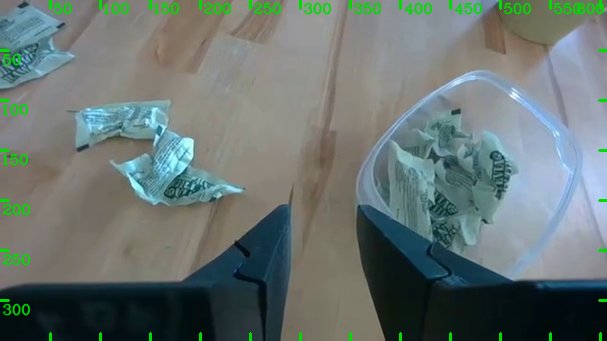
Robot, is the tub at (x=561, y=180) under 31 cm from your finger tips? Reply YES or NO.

YES

